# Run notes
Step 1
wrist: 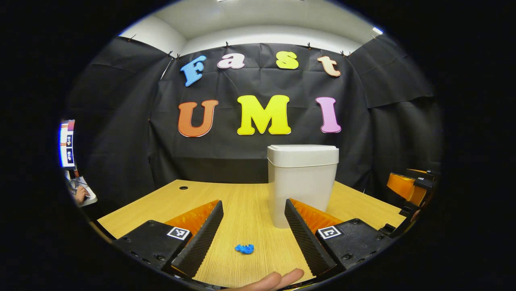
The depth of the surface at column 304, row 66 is 29.8 inches.
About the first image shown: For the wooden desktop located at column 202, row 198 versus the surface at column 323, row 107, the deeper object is the surface at column 323, row 107.
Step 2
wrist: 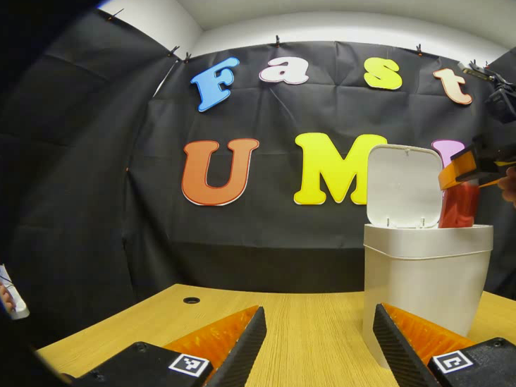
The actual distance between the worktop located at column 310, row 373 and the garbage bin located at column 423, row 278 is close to 9.6 inches.
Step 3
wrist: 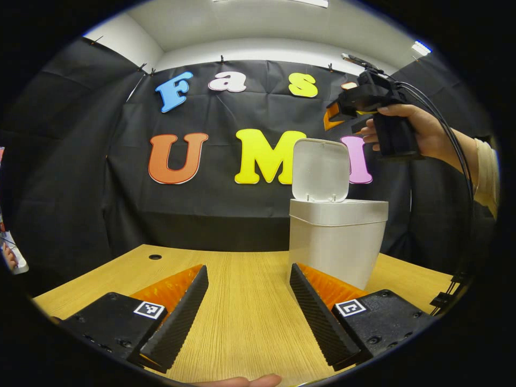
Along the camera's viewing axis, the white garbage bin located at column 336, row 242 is 10.1 inches out.
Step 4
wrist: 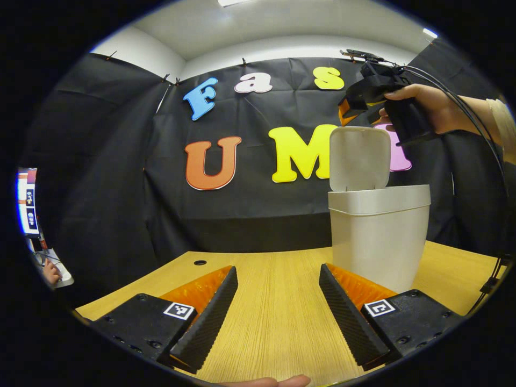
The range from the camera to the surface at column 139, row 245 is 25.2 inches.
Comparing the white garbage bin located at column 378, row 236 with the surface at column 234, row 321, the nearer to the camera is the white garbage bin located at column 378, row 236.
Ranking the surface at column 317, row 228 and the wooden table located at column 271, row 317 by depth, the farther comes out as the surface at column 317, row 228.
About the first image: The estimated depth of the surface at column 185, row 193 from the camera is 20.4 inches.
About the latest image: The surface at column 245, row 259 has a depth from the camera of 23.6 inches.
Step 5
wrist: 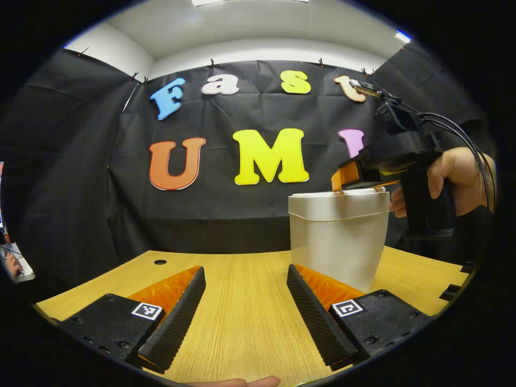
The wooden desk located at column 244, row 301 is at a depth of 12.8 inches.
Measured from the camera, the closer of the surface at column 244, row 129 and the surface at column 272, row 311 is the surface at column 272, row 311.
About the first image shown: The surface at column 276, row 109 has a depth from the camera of 29.3 inches.
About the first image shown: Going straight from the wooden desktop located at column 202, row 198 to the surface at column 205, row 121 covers 19.7 inches.
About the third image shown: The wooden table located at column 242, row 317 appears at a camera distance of 10.2 inches.
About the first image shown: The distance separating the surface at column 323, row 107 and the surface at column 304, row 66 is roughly 16.7 inches.
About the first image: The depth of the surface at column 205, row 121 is 28.8 inches.
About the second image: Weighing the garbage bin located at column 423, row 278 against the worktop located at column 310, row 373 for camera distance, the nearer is the garbage bin.
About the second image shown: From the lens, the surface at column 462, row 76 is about 25.9 inches away.
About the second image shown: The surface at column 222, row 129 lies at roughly 32.0 inches from the camera.
